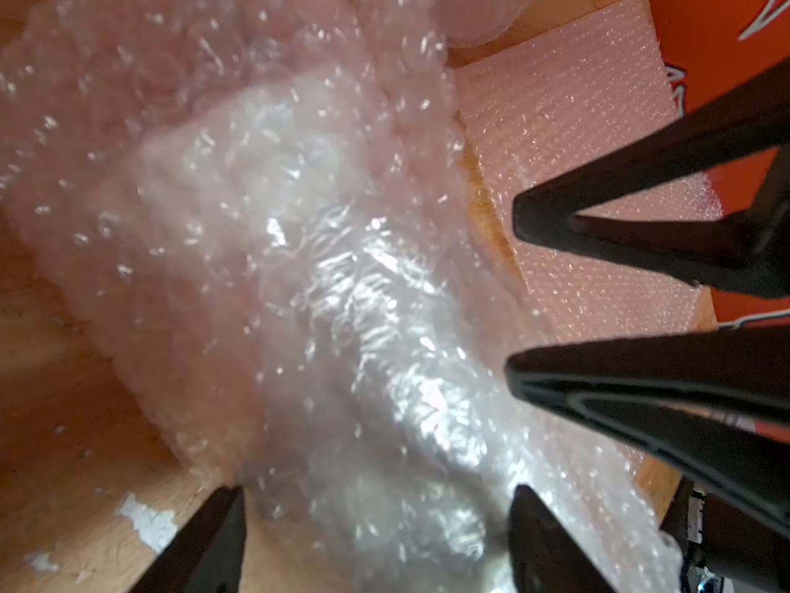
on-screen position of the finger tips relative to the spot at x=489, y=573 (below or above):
above
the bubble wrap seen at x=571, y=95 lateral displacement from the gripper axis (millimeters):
right 157
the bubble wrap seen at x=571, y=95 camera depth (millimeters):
328
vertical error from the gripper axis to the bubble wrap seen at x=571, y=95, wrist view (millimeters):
up 57
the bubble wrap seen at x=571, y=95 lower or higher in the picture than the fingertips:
higher
